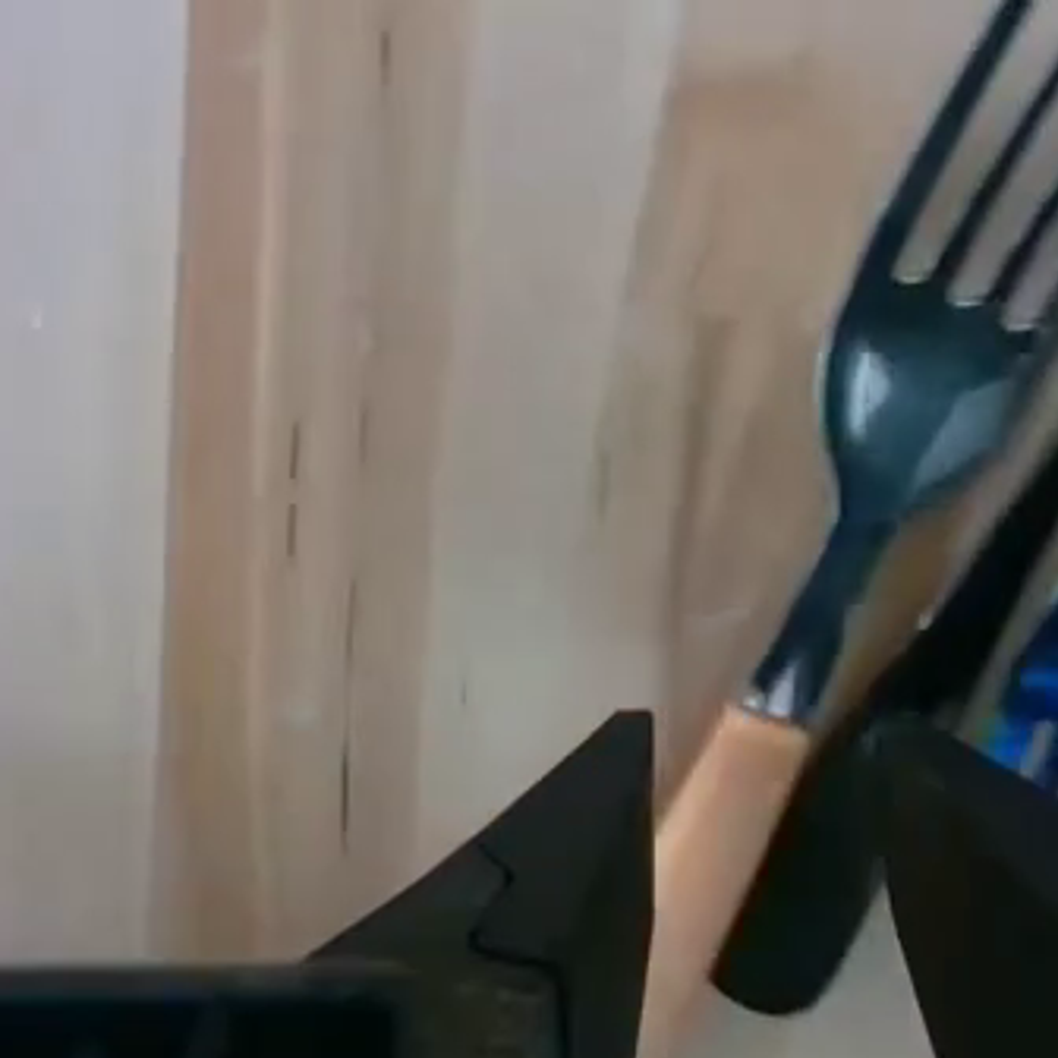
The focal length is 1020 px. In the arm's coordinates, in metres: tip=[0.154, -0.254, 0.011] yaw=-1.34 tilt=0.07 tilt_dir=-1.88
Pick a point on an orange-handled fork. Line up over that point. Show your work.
Orange-handled fork: at (870, 473)
Spot straight below the gripper: (756, 697)
Gap right in the picture ≈ 0.012 m
Gap up in the picture ≈ 0.027 m
Picture right, in the arm's axes = (cos(yaw), sin(yaw)) = (cos(-1.34), sin(-1.34)) = (0.229, -0.973)
Picture up, in the arm's axes = (-sin(yaw), cos(yaw)) = (0.973, 0.229)
Move = gap right × picture right + gap up × picture up = 0.012 × (0.229, -0.973) + 0.027 × (0.973, 0.229) = (0.029, -0.005) m
Goal = tip + move = (0.154, -0.254) + (0.029, -0.005) = (0.183, -0.259) m
Distance to move = √(0.029² + (-0.005)²) = 0.029 m
Lined up before moving (within 0.02 m)? 0.029 ≥ 0.02, so no
